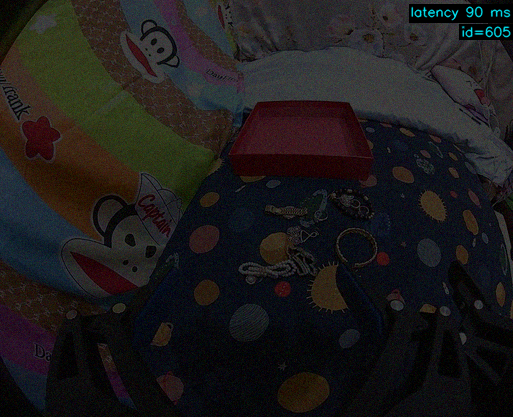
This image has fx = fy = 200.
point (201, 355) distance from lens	17.8 cm
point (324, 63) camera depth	73.2 cm
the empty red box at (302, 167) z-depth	31.0 cm
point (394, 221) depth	24.6 cm
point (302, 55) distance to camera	82.3 cm
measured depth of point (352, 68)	67.7 cm
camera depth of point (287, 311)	20.3 cm
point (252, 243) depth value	26.7 cm
